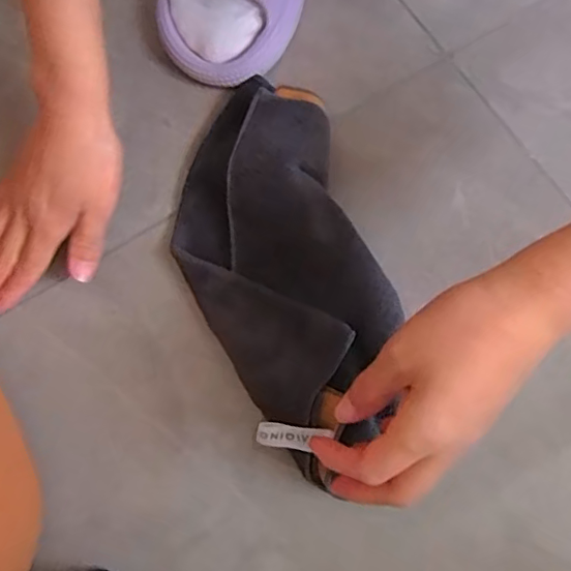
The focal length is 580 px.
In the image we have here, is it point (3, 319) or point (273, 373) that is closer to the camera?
point (273, 373)

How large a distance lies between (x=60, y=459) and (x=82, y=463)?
0.048 feet

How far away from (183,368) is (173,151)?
0.17 metres

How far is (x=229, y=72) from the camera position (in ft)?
1.48

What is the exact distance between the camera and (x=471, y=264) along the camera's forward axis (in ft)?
1.37

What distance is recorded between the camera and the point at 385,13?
0.48m

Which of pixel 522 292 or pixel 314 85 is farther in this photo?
pixel 314 85

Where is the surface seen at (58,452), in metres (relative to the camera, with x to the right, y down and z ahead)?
(-0.152, 0.112, 0.386)

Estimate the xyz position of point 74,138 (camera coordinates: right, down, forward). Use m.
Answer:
(-0.137, -0.096, 0.375)

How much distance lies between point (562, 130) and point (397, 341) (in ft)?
0.91

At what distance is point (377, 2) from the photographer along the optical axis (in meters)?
0.48

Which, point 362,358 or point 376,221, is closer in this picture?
point 362,358

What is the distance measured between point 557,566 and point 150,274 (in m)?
0.33

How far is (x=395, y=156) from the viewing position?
0.44 m

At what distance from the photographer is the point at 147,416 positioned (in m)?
0.40

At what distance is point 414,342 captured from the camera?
0.27 metres

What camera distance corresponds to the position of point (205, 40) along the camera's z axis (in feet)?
1.47

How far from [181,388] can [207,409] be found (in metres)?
0.02

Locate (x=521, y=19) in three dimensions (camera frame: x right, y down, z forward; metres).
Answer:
(0.194, -0.219, 0.476)

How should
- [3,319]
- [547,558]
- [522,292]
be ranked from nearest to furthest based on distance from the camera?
[522,292]
[547,558]
[3,319]

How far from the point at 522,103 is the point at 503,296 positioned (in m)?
0.26

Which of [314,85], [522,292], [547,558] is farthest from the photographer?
[314,85]

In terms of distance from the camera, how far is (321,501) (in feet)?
1.24
